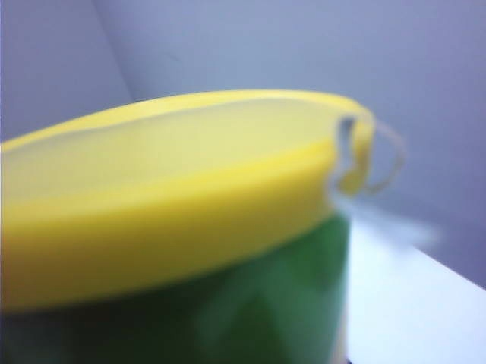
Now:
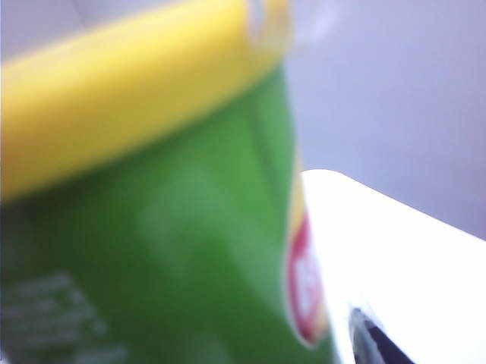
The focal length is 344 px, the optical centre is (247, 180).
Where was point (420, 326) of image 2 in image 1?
out of view
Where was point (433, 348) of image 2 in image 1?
out of view
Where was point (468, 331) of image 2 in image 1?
out of view
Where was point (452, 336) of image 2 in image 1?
out of view
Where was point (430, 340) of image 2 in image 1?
out of view
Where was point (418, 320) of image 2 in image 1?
out of view
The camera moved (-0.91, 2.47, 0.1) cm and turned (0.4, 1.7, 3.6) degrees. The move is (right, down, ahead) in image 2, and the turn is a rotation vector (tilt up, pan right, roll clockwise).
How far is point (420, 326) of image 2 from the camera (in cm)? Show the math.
Same point in image 1: out of view, so can't triangulate
Depth ≈ 22.9 cm
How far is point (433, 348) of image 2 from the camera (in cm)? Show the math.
Same point in image 1: out of view, so can't triangulate
Depth ≈ 21.5 cm
